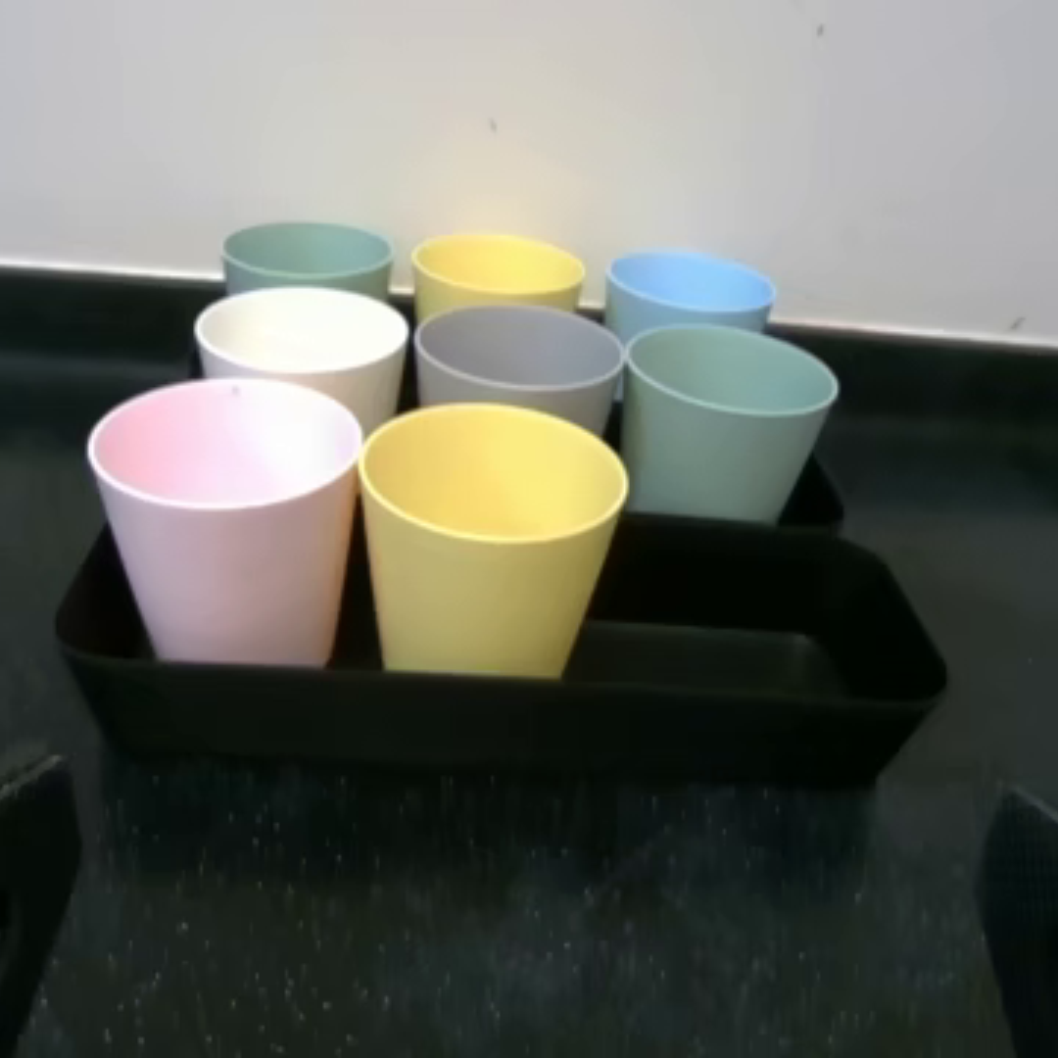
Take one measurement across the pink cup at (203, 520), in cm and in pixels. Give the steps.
Physical size ≈ 6.6 cm
Edges: (107, 517), (351, 525)
Size in the image = √((351 − 107)² + (525 − 517)²) = 244 px
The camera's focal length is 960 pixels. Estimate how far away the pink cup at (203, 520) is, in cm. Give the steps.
Depth = focal length × physical size ÷ size in the image = 960 × 6.6 ÷ 244 = 26.0 cm
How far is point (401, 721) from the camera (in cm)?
27.2
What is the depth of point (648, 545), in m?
0.331
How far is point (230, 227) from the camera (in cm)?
46.8
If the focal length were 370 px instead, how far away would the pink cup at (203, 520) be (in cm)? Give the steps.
Depth = focal length × physical size ÷ size in the image = 370 × 6.6 ÷ 244 = 10.0 cm
